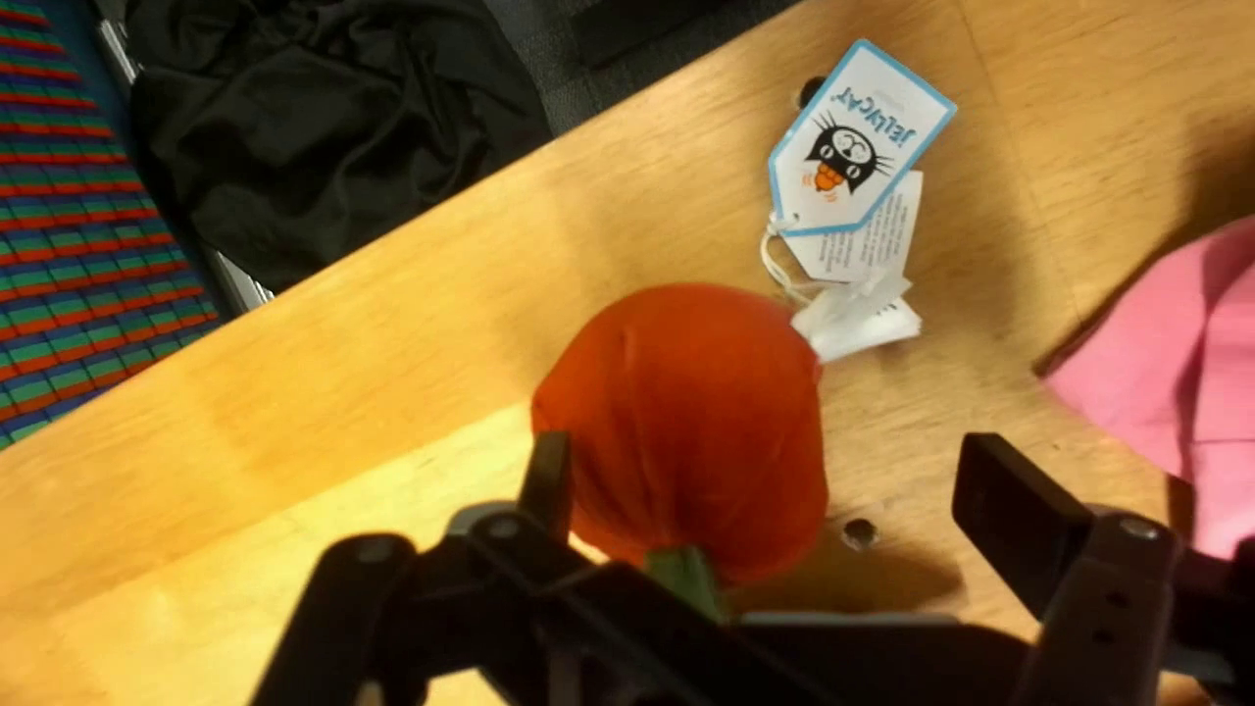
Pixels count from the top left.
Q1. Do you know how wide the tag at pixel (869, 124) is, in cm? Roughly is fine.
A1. I'd estimate 3 cm.

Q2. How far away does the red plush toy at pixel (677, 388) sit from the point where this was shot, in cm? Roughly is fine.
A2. The depth is 15 cm.

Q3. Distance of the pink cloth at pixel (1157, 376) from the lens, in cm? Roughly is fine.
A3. It's roughly 20 cm from the lens.

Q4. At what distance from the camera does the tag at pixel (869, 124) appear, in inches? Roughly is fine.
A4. Estimated at 8 in.

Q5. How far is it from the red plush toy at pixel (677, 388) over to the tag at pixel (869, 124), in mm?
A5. Best guess: 96 mm.

